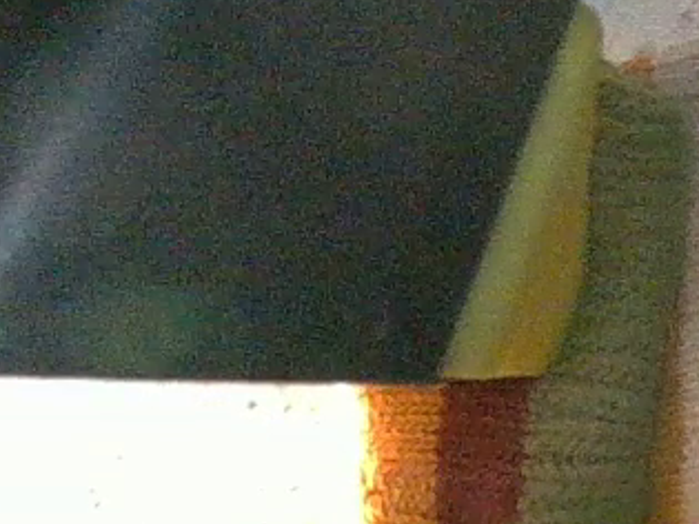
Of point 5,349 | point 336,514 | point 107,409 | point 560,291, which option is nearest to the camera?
point 5,349

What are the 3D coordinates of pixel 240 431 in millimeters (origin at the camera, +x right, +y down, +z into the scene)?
(-18, 29, 150)

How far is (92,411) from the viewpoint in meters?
0.18

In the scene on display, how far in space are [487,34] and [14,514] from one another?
6.50 inches

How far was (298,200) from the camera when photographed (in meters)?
0.06

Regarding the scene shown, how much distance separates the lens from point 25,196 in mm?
49

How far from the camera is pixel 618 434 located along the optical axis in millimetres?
93

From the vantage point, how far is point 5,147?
0.162ft

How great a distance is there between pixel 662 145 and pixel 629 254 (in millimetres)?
15

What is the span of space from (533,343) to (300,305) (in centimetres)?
3.5

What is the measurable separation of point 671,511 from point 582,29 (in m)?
0.05

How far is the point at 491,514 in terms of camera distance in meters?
0.09

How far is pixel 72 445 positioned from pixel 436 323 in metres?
0.14

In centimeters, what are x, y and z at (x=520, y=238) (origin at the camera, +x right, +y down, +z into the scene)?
(1.5, -0.2, 7.4)

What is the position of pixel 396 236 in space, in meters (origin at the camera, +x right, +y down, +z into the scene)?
(0.003, -0.002, 0.063)

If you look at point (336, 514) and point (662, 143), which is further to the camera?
point (336, 514)

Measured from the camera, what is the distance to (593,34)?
0.249 ft

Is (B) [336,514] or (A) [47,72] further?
(B) [336,514]

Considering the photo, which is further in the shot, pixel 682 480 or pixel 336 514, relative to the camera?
pixel 336 514

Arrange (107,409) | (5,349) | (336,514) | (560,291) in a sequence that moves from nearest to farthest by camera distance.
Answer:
(5,349) < (560,291) < (336,514) < (107,409)

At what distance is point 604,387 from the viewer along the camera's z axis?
93mm

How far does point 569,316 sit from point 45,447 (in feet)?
0.44

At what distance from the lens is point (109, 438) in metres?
0.17
